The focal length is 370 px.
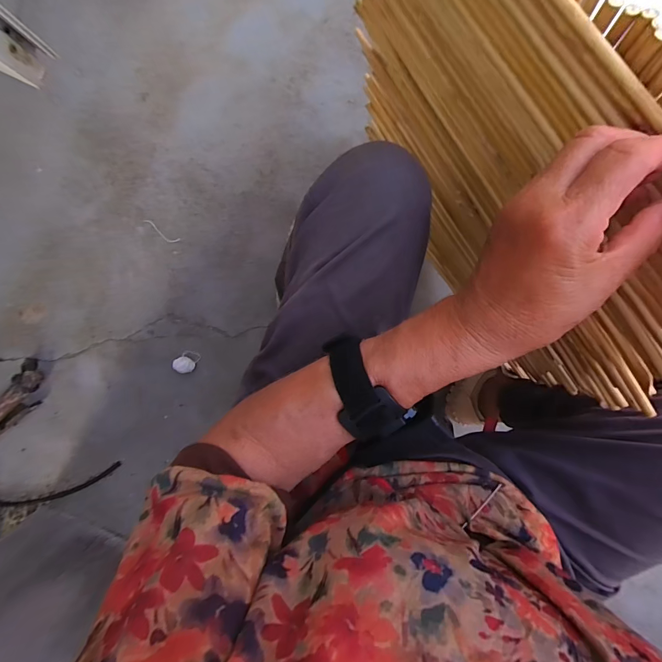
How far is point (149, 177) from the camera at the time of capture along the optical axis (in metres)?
0.667

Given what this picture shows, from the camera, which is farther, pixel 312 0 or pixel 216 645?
pixel 312 0

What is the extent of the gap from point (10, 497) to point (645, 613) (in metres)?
1.381

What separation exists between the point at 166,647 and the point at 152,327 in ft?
2.131

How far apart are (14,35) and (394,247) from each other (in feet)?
1.879

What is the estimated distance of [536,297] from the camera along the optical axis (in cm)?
18.3

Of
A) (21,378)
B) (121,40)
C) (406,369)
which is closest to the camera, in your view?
(406,369)

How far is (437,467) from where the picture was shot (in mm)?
320

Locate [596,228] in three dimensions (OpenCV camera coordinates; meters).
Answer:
(0.118, -0.046, 0.163)

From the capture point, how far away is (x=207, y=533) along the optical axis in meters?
0.187

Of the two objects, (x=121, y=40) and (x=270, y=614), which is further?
(x=121, y=40)

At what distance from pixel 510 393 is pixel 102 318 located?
755 millimetres

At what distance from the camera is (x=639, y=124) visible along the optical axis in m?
0.192

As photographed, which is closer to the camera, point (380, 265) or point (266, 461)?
point (266, 461)

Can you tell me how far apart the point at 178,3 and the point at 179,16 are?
0.079ft

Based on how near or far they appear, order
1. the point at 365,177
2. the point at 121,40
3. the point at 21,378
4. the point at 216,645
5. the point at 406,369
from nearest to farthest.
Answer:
1. the point at 216,645
2. the point at 406,369
3. the point at 365,177
4. the point at 121,40
5. the point at 21,378

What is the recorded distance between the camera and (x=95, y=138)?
2.126 ft

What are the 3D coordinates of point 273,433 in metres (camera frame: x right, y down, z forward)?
(-0.037, 0.065, 0.232)

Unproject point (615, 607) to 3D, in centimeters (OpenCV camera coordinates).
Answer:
(61.9, 60.1, 79.8)

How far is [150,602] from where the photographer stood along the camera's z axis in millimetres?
156

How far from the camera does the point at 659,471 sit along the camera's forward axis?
1.092 feet

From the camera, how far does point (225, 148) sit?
66.6cm

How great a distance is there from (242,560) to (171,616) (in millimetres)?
38
